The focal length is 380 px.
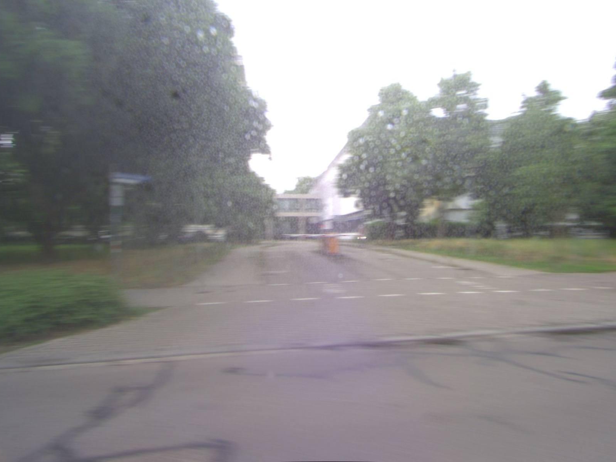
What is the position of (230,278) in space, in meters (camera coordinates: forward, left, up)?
(11.91, 2.40, -1.42)

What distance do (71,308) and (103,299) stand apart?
48 centimetres

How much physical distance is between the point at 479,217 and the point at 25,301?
36.9 metres

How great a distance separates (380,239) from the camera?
39.5 metres

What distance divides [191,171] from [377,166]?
52.4ft

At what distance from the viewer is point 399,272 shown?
1292 centimetres

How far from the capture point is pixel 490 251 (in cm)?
1776

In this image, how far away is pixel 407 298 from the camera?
27.4 ft

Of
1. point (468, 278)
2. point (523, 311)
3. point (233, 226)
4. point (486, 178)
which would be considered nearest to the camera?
point (523, 311)

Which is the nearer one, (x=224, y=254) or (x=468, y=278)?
(x=468, y=278)

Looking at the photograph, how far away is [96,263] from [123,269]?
173cm

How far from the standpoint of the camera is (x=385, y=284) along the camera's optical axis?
10339mm

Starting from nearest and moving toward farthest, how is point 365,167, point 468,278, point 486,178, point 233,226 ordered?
point 468,278, point 486,178, point 365,167, point 233,226

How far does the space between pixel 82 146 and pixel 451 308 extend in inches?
498

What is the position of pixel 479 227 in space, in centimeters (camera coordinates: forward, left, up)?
(3788, -1760, 32)

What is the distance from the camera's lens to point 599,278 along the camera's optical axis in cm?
1127

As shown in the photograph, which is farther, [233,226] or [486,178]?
[233,226]

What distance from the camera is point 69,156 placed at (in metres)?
13.4

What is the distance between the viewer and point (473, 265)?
48.7 ft

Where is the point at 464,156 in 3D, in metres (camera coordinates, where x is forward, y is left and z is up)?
(24.65, -10.44, 4.78)

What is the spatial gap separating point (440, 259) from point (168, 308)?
539 inches

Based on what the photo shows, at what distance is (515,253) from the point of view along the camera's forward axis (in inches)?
659

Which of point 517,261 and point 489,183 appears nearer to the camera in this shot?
point 517,261
